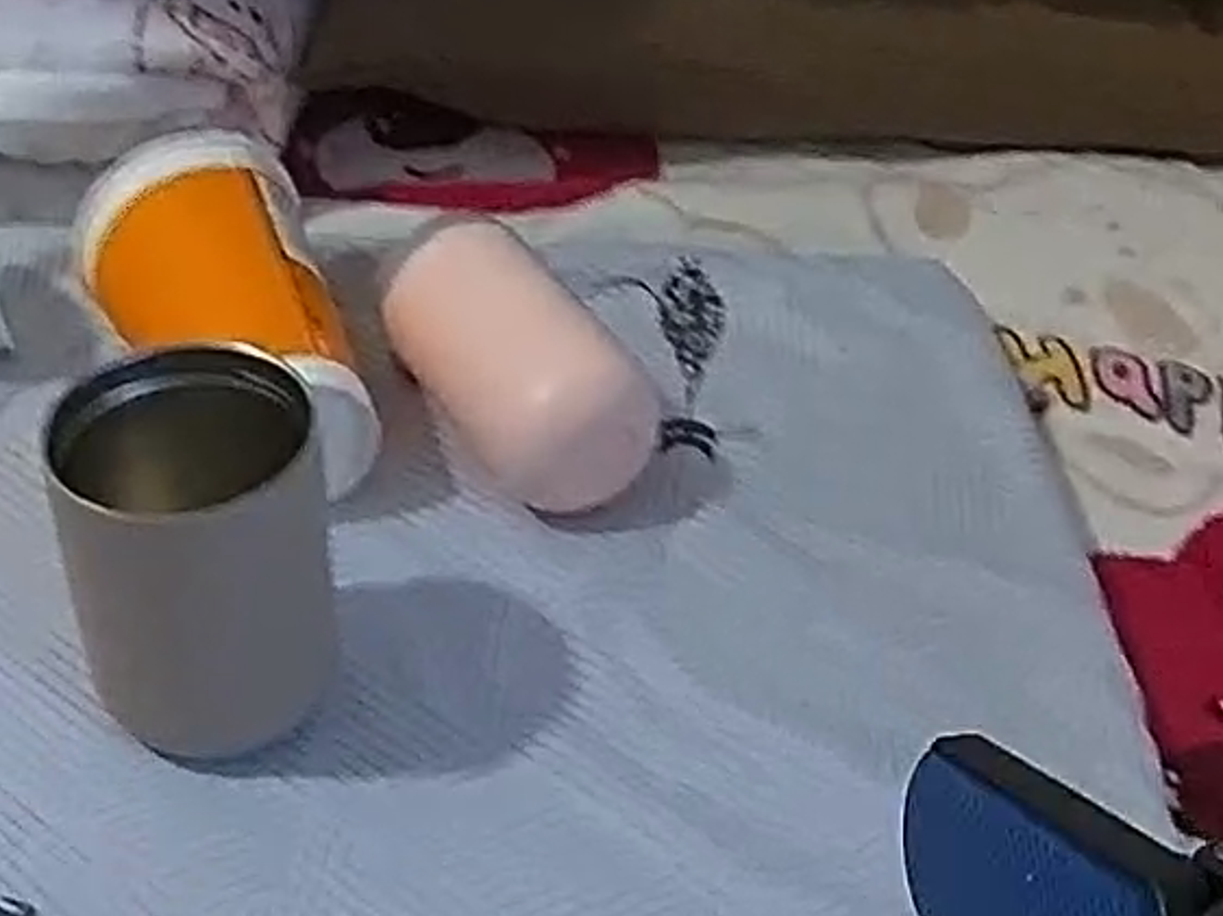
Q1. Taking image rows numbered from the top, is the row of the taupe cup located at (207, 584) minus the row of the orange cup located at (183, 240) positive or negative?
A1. positive

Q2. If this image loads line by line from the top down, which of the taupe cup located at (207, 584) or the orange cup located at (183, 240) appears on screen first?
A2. the orange cup

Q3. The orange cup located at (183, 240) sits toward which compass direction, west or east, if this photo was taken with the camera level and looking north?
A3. west

